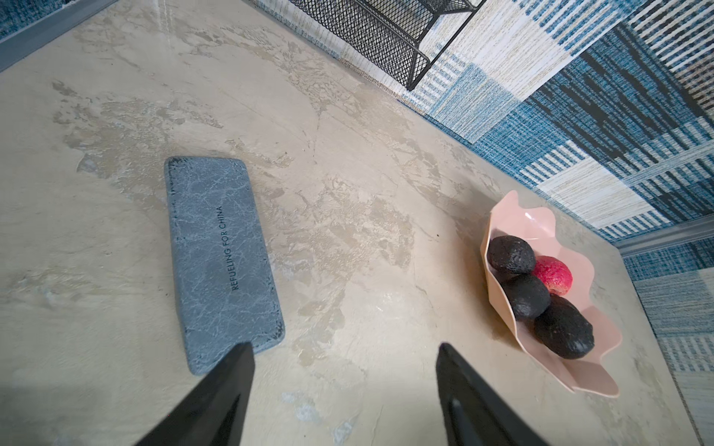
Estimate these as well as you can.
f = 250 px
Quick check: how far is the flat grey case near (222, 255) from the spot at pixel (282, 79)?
261 millimeters
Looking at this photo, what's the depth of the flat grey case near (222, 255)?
194 millimeters
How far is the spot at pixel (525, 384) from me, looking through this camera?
325 millimeters
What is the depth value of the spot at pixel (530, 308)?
309 millimeters
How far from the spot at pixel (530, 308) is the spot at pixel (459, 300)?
81 millimeters
